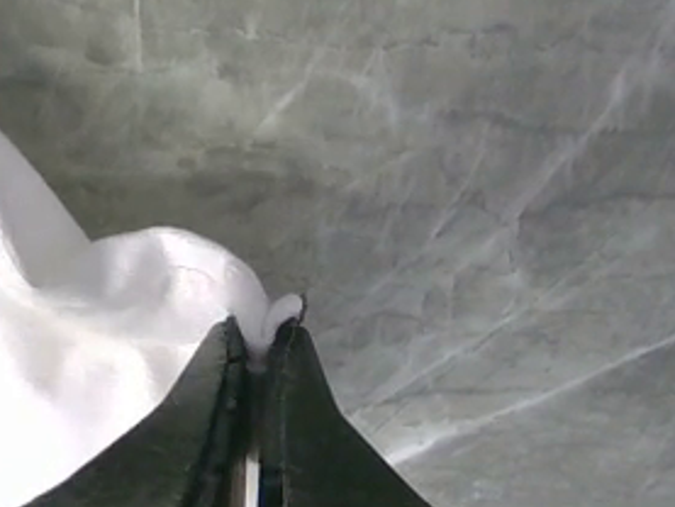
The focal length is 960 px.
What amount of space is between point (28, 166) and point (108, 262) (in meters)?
0.02

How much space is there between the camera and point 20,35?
0.14m

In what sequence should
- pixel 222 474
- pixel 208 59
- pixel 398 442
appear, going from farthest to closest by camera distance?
pixel 398 442
pixel 208 59
pixel 222 474

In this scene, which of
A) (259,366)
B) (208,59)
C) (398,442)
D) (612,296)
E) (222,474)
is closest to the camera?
(222,474)

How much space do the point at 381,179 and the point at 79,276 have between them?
56 mm

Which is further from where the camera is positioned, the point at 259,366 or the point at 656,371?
the point at 656,371

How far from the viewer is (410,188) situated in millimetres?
168

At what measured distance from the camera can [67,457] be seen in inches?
7.87

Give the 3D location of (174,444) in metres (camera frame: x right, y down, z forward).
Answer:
(-0.016, 0.019, 0.095)

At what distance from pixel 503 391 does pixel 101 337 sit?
8.5 centimetres

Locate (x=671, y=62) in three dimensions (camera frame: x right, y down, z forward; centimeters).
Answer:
(5.3, -3.1, 15.5)

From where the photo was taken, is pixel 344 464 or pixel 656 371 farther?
pixel 656 371

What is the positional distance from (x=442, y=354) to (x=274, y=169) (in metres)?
0.06

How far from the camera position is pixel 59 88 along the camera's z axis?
148mm

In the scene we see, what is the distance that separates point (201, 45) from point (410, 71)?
33 millimetres

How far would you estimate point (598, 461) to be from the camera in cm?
22.7

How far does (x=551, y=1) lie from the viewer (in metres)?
0.15

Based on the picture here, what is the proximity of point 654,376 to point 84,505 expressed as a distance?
15.6 centimetres

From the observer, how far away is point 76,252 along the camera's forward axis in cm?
16.8

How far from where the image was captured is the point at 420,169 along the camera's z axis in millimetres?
165

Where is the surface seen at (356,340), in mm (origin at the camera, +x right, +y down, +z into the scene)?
(4, 17, 192)

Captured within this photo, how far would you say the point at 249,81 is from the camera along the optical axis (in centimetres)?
15.0

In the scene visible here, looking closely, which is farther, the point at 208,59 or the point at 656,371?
the point at 656,371
